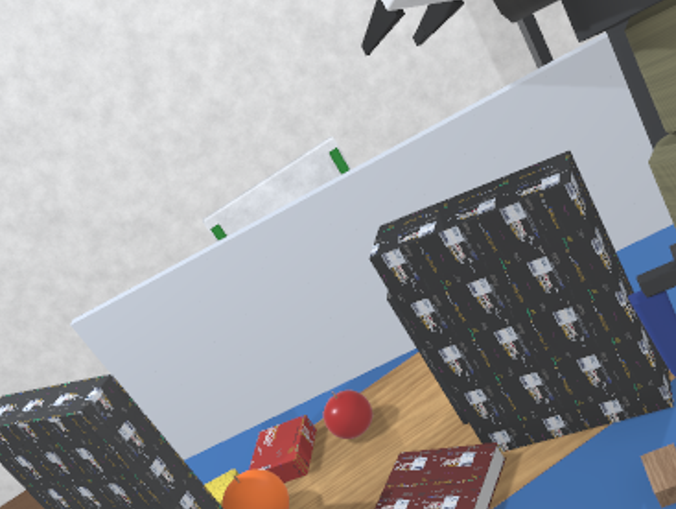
Measure the straight-line distance from the surface at (x=220, y=461) to the box at (x=524, y=307).
[A] 56.2 centimetres [B] 261.2 centimetres [C] 156.5 centimetres [D] 93.7 centimetres
A
Is the box at (x=524, y=307) in front of the surface at (x=220, y=461), as seen from the camera?
[A] No [B] Yes
B
Compute the depth of the surface at (x=623, y=355) in camera coordinates.
[A] 154.3 centimetres [B] 49.0 centimetres [C] 86.9 centimetres [D] 27.6 centimetres
C
Measure the straight-line distance from the surface at (x=675, y=251) to the surface at (x=542, y=213).
[A] 5.4 centimetres [B] 12.0 centimetres [C] 8.1 centimetres [D] 17.7 centimetres
B
Would the surface at (x=275, y=485) be more than 40 centimetres from the camera in this shot?
[A] Yes [B] No
A
How much more distant from the viewpoint is the surface at (x=566, y=419) than the surface at (x=675, y=251)?
[A] 2.2 centimetres [B] 12.3 centimetres [C] 3.9 centimetres [D] 6.9 centimetres
B
Check whether the distance from the camera to the surface at (x=542, y=213) exceeds 30 centimetres.
[A] Yes [B] No
A
How far into the scene is the surface at (x=470, y=310), counting from the camera?
[A] 153.8 centimetres [B] 473.4 centimetres [C] 269.9 centimetres [D] 87.7 centimetres
D
